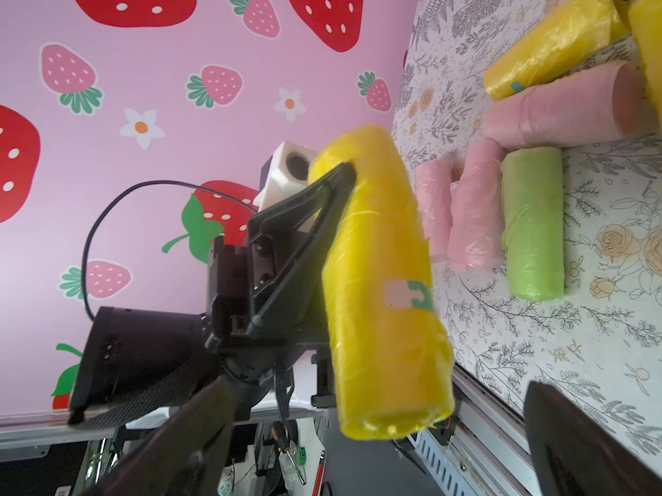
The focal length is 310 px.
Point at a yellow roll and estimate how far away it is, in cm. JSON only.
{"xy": [391, 351], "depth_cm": 10.7}
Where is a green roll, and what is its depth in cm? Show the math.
Location: (531, 166)
Endpoints: (531, 148), (534, 300)
Size in pixels = √((534 − 531)² + (300 − 148)²) = 152 px
Actual size ≈ 13.7 cm
Distance = focal length × actual size ÷ size in pixels = 310 × 13.7 ÷ 152 = 27.9 cm
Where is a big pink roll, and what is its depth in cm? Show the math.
Location: (587, 108)
Endpoints: (556, 80), (575, 145)
Size in pixels = √((575 − 556)² + (145 − 80)²) = 68 px
Actual size ≈ 5.9 cm
Distance = focal length × actual size ÷ size in pixels = 310 × 5.9 ÷ 68 = 26.9 cm
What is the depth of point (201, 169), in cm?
58.2
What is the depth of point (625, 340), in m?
0.252
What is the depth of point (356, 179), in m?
0.146
